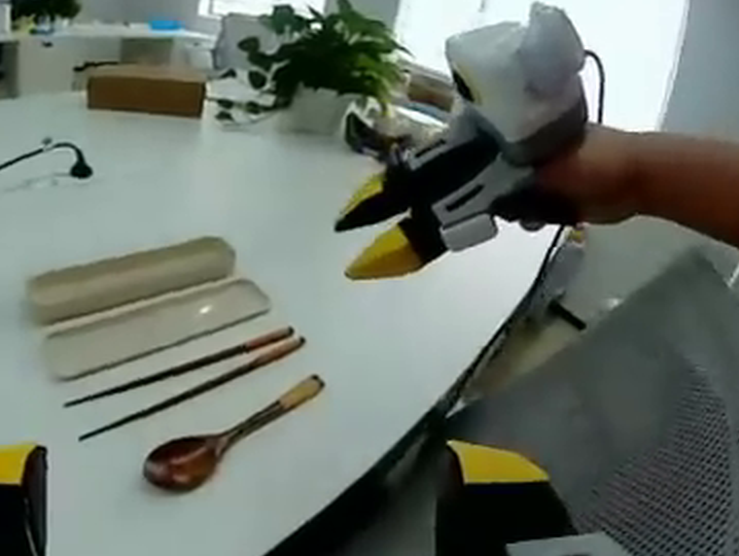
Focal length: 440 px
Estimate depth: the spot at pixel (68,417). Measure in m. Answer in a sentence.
That's 0.264 m.
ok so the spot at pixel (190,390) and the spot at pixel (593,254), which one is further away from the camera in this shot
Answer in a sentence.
The spot at pixel (593,254) lies farther out.
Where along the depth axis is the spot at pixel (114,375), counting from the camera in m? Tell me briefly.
About 0.315 m.
